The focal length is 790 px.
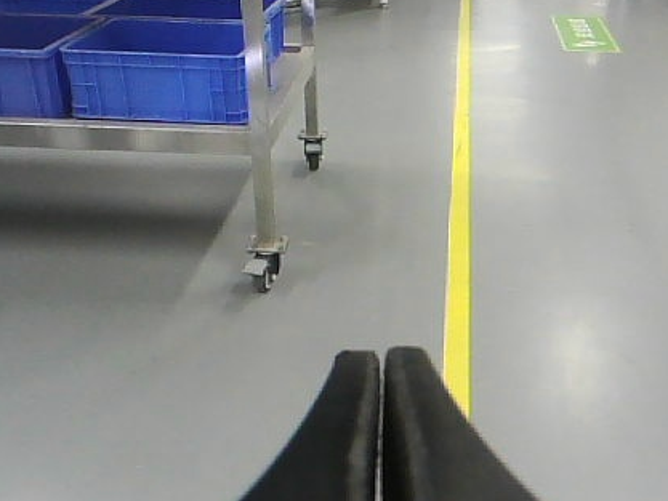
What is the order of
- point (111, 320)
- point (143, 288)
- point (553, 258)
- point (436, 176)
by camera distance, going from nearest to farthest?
point (111, 320) < point (143, 288) < point (553, 258) < point (436, 176)

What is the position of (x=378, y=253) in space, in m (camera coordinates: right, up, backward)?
(0.118, -0.008, -2.089)

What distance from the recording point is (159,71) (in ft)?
6.01

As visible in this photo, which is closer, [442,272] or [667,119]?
[442,272]

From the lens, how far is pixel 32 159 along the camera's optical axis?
105.38 inches

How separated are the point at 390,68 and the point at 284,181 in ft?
4.28

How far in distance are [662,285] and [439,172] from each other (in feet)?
2.82

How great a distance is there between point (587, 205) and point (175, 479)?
1.51 meters

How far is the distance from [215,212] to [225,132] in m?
0.56

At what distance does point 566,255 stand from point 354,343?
681mm

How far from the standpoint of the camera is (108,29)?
205.7 cm

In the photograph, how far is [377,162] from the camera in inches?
103.52

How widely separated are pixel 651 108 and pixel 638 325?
1.60 metres

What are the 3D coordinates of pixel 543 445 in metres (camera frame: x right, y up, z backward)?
(0.380, -0.354, -1.442)

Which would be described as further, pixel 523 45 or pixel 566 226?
pixel 523 45

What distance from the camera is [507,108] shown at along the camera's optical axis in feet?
10.14

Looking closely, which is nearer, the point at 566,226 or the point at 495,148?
the point at 566,226

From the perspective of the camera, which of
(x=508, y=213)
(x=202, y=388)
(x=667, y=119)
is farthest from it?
(x=667, y=119)

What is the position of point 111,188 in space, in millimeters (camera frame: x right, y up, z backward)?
(-683, 194, -2485)

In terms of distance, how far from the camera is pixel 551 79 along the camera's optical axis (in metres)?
3.42

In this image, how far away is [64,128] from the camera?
1844 millimetres

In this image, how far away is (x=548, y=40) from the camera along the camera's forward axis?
3972 mm

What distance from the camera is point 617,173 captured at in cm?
252.3
